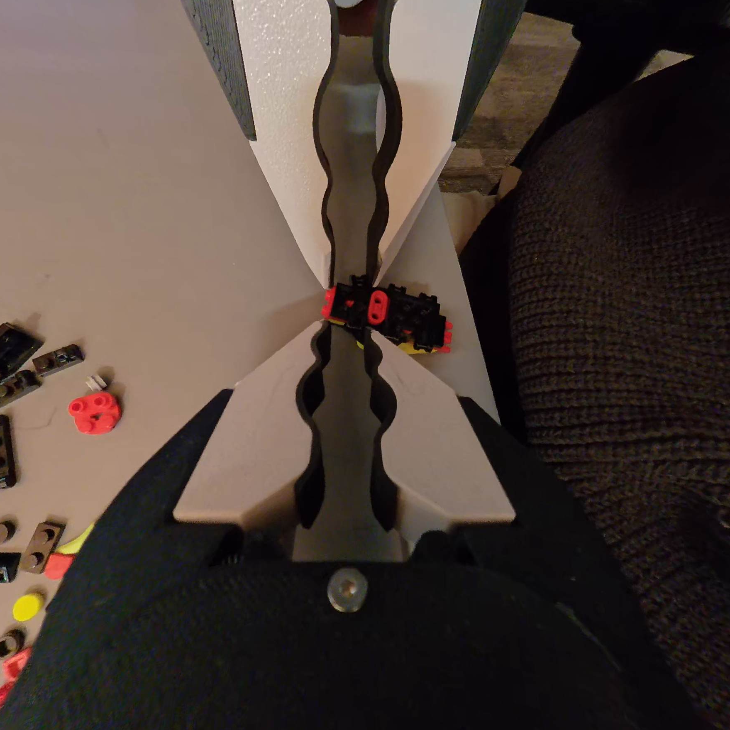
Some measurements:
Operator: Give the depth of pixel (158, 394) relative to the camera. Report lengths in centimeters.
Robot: 14.4 centimeters
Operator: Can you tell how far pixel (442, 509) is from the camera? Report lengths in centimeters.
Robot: 6.6 centimeters
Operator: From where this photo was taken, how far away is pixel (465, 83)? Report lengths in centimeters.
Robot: 10.2 centimeters
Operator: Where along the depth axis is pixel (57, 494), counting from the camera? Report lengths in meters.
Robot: 0.128 meters
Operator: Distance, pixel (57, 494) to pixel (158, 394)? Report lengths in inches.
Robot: 2.0 inches
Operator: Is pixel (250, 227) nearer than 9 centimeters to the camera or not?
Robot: No
